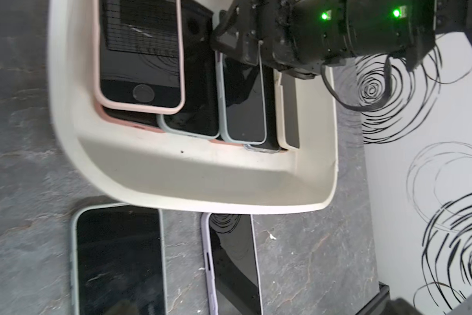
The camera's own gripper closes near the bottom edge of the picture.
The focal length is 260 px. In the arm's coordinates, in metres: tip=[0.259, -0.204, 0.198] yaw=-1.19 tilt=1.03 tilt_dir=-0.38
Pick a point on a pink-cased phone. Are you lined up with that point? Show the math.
Pink-cased phone: at (138, 25)
Where the gripper would land if it went straight down: (90, 259)
Error right in the image ≈ 0.010 m
Error up in the image ≈ 0.194 m
Image right, in the arm's axes = (cos(yaw), sin(yaw)) = (cos(-1.19), sin(-1.19)) = (0.372, -0.928)
Image up, in the arm's axes = (-sin(yaw), cos(yaw)) = (0.928, 0.372)
Move = error right · image right + error up · image up = 0.010 · (0.372, -0.928) + 0.194 · (0.928, 0.372) = (0.184, 0.063) m
Target = tip + move = (0.259, -0.204) + (0.184, 0.063) = (0.443, -0.141) m
Distance to move = √(0.184² + 0.063²) = 0.194 m
Lined up (within 0.02 m)? 0.194 ≥ 0.02, so no
